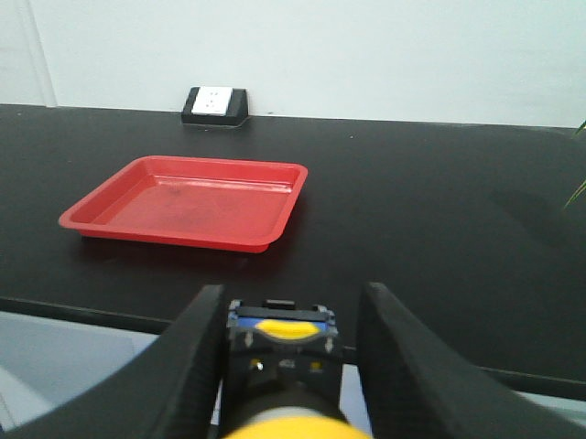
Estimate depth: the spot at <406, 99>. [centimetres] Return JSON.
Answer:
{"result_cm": 106.6}
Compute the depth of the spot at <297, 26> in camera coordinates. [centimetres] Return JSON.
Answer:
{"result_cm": 103.9}
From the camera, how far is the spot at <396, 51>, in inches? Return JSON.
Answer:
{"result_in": 40.1}
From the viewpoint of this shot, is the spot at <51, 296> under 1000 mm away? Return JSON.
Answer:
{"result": true}
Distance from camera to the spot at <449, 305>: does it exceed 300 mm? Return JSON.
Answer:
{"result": true}
